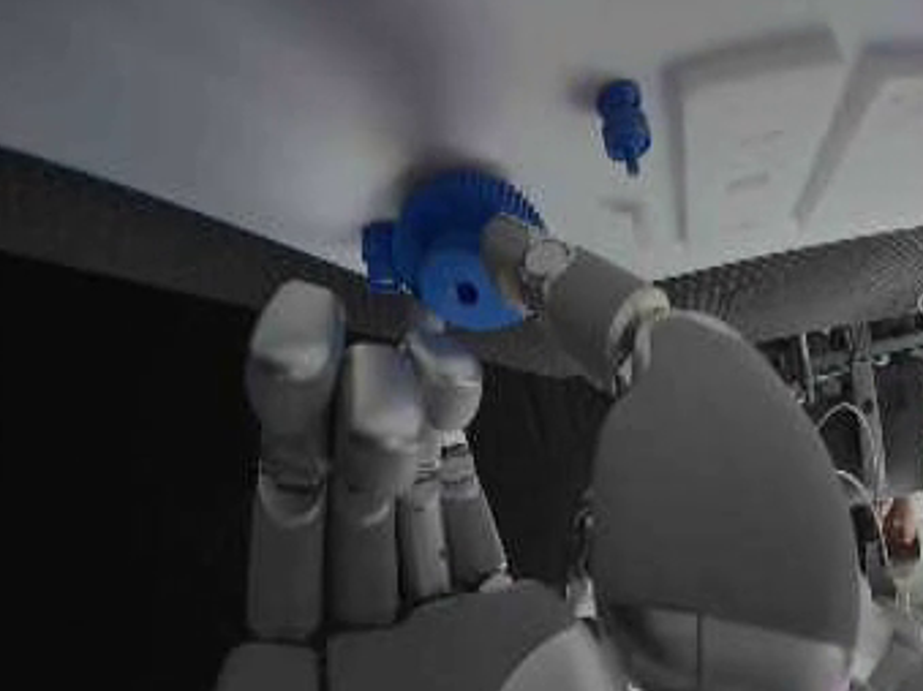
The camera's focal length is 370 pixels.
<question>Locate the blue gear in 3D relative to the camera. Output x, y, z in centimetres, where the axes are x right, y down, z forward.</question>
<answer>(-1.9, -3.3, 11.7)</answer>
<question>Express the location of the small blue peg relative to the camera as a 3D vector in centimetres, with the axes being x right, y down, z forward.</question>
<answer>(3.0, -5.4, 8.9)</answer>
